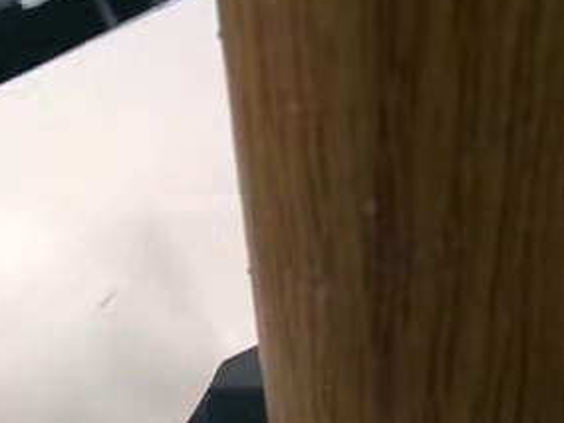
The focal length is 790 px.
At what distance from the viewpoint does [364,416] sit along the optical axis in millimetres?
51

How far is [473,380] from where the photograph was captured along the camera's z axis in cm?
4.9

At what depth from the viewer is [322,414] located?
2.07 inches

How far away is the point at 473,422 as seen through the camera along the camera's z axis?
50mm
